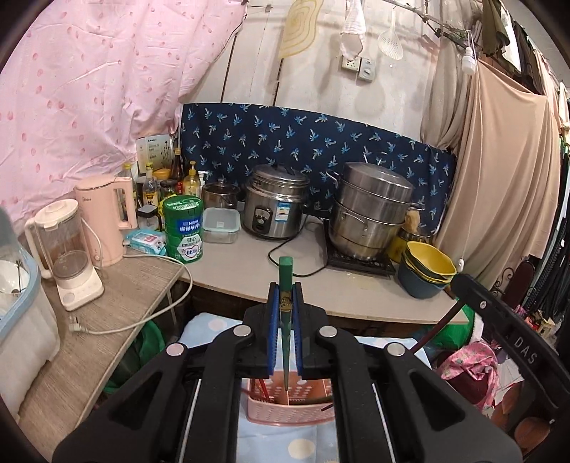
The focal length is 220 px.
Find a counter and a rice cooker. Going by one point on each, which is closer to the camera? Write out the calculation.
Counter: pixel (257, 271), depth ≈ 68.6 cm
Rice cooker: pixel (274, 210), depth ≈ 79.3 cm
Comparison: 68.6 < 79.3
Closer to the camera: counter
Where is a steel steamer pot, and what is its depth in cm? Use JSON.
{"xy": [371, 210], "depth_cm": 67.6}
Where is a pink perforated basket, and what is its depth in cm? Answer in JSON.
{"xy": [289, 408], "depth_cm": 24.3}
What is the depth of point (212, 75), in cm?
91.8
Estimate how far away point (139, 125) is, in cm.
70.4
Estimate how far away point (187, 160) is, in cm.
104.7
